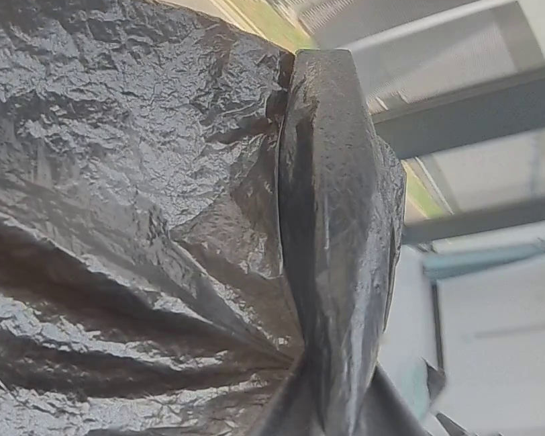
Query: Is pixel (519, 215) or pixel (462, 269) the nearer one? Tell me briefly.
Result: Pixel (519, 215), I think.
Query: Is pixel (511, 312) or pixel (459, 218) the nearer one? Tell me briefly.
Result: Pixel (459, 218), I think.
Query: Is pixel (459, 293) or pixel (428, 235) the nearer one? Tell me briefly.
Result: Pixel (428, 235), I think.
